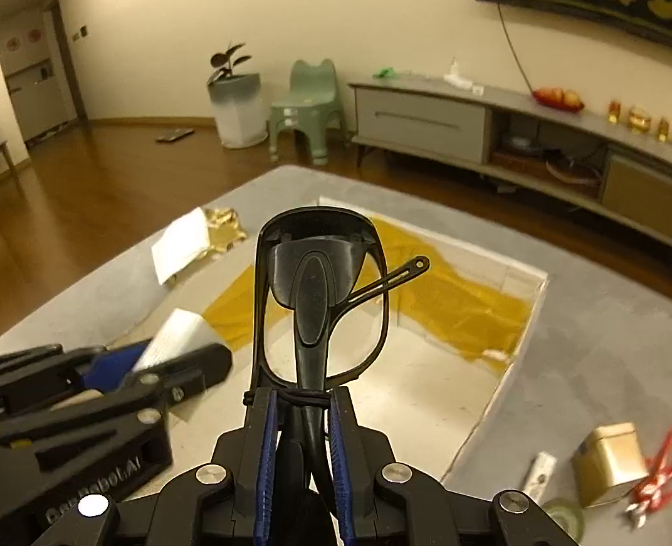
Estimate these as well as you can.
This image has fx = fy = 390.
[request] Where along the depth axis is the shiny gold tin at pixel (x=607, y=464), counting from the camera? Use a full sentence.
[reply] The shiny gold tin at pixel (x=607, y=464) lies at roughly 0.21 meters from the camera.
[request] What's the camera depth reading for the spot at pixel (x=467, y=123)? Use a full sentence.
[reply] The distance from the camera to the spot at pixel (x=467, y=123) is 1.38 meters.
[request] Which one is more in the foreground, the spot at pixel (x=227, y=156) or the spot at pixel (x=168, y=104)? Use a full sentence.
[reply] The spot at pixel (x=227, y=156) and the spot at pixel (x=168, y=104) differ in depth, and the closer of them is the spot at pixel (x=227, y=156).
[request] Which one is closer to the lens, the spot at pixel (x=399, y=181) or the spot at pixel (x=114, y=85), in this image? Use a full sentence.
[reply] Looking at the spot at pixel (x=399, y=181) and the spot at pixel (x=114, y=85), what sits nearer the lens is the spot at pixel (x=399, y=181).
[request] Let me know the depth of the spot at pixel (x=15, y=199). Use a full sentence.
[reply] In camera coordinates, the spot at pixel (x=15, y=199) has a depth of 2.35 meters.
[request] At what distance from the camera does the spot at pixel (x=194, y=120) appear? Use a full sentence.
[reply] The spot at pixel (x=194, y=120) lies at roughly 2.96 meters from the camera.
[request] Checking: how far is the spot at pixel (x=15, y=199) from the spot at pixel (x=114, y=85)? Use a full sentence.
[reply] Going straight from the spot at pixel (x=15, y=199) to the spot at pixel (x=114, y=85) covers 1.80 meters.
